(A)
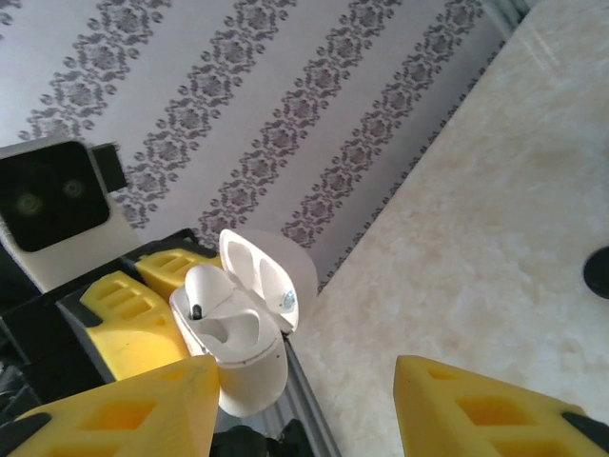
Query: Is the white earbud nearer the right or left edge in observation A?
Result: Left
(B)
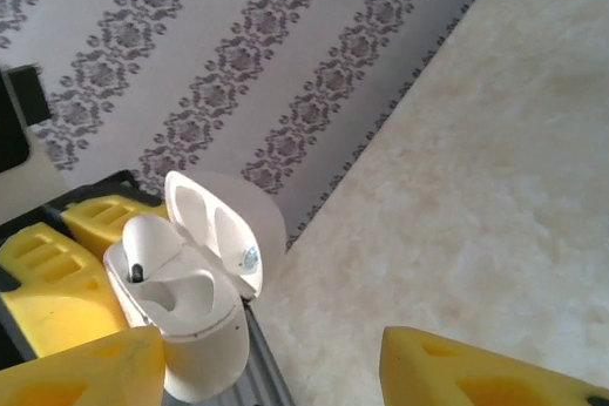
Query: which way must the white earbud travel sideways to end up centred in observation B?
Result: Right
